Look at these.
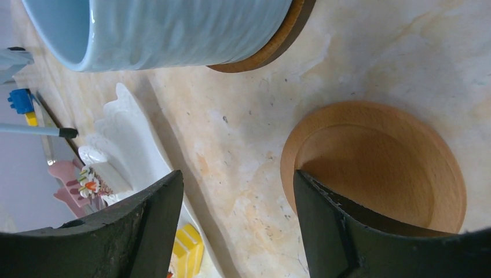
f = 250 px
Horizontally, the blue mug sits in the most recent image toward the left.
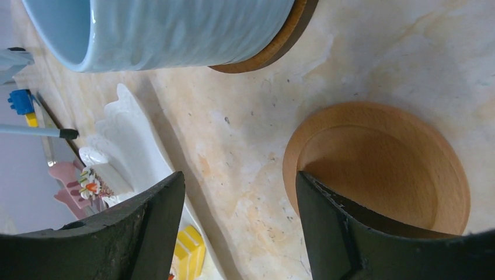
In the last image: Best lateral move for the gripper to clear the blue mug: right.
